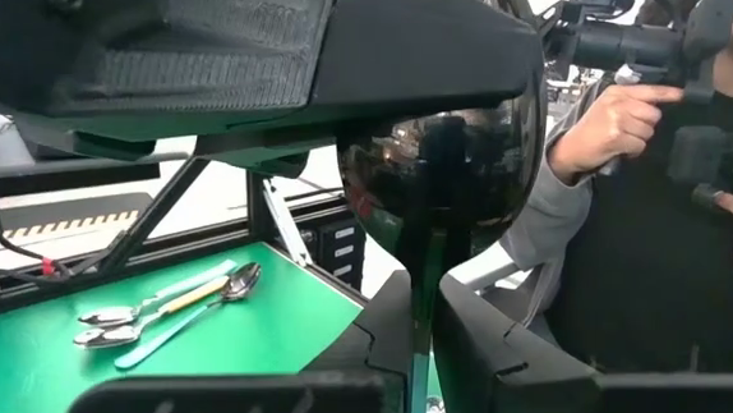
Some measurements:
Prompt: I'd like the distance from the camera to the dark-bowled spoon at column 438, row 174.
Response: It's about 8.2 centimetres away.

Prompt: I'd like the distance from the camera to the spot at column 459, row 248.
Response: It's about 8.9 centimetres away.

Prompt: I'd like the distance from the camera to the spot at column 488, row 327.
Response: It's about 7.2 centimetres away.

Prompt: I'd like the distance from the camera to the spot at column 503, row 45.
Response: It's about 7.3 centimetres away.

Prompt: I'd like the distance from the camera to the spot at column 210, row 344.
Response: It's about 44.2 centimetres away.

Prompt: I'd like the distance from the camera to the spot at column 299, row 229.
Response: It's about 74.4 centimetres away.

